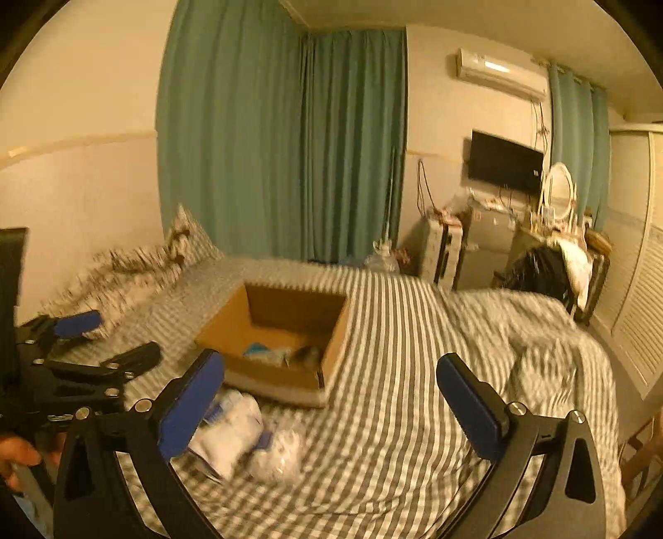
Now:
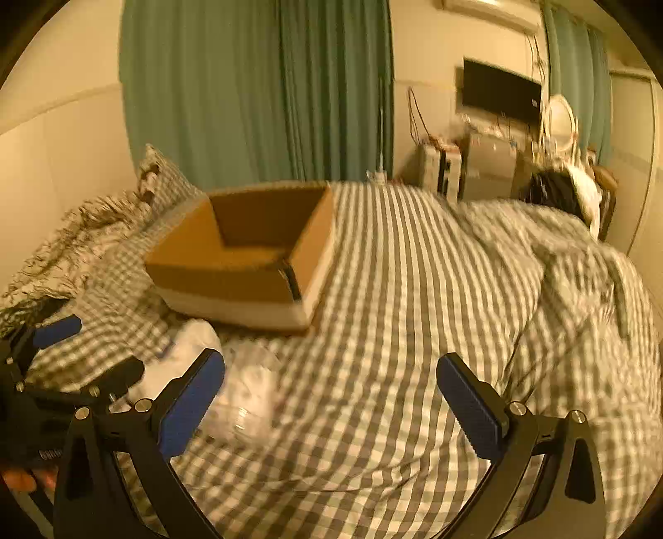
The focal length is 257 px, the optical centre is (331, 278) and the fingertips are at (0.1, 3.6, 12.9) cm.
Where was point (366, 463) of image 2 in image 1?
[363, 497]
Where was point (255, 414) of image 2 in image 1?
[287, 463]
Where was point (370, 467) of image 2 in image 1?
[365, 500]
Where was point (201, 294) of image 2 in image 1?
[247, 375]
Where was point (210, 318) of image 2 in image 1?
[250, 391]
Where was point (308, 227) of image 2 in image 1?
[333, 336]
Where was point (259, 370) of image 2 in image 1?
[291, 435]
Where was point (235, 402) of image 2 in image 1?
[273, 455]
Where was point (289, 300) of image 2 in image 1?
[316, 388]
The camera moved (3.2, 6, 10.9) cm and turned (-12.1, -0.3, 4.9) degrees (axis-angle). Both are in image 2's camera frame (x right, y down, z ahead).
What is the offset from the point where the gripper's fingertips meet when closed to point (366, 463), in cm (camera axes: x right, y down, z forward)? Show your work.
In image 1: (363, 497)
Lens distortion: too large to triangulate
Depth by eye ≈ 16.1 cm
Right of the camera ≈ 2.8 cm
Down from the camera ≈ 14.6 cm
Offset = (right, down, depth) − fingertips = (2.8, 14.6, 16.1) − (0.1, 3.6, 12.9) = (2.7, 11.0, 3.2) cm
Would closing now pinch that exact spot? no
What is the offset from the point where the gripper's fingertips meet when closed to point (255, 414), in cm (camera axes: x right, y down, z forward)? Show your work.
In image 1: (287, 463)
Lens distortion: too large to triangulate
Depth by eye ≈ 18.6 cm
Right of the camera ≈ -6.4 cm
Down from the camera ≈ 11.4 cm
Offset = (right, down, depth) − fingertips = (-6.4, 11.4, 18.6) − (0.1, 3.6, 12.9) = (-6.5, 7.8, 5.7) cm
Would closing now pinch that exact spot? no
